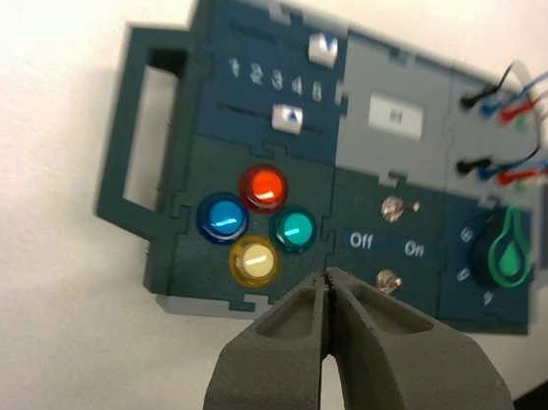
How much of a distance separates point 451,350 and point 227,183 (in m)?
0.206

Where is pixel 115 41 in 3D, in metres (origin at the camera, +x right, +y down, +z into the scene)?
(-0.124, -0.128, 0.342)

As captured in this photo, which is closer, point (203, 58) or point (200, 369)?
point (203, 58)

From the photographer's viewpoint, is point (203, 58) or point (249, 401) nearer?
point (249, 401)

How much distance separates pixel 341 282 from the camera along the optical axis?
123 millimetres

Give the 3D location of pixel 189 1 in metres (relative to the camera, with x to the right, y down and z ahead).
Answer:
(-0.071, -0.173, 0.367)

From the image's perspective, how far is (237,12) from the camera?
0.286m

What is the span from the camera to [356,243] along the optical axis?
29.8 centimetres

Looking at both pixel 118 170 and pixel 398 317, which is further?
pixel 118 170

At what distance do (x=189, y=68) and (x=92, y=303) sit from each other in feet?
0.603

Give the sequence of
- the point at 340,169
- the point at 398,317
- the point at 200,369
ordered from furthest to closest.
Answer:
the point at 200,369 → the point at 340,169 → the point at 398,317

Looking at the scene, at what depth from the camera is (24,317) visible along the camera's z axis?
301mm

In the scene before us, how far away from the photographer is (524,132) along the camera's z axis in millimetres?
366

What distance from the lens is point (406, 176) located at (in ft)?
1.049

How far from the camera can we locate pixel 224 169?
27.0 cm

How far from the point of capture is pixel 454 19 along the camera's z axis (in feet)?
1.542

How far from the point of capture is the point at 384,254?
0.304 m

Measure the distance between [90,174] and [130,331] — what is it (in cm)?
12.2

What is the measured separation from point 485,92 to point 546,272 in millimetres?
167

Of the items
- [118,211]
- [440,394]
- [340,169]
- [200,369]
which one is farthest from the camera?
[200,369]

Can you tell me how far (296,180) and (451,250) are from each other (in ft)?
0.460

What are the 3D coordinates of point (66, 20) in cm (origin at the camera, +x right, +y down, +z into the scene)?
(-15.6, -14.0, 33.2)

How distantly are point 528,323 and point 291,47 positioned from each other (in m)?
0.297
